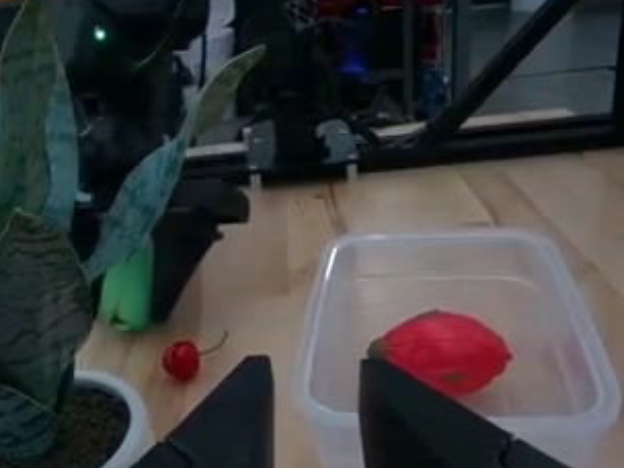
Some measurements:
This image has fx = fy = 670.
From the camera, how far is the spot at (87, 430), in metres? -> 0.270 metres
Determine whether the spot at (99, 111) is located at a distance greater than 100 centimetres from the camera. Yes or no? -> no
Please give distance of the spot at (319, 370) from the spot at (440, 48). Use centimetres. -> 310.0 centimetres
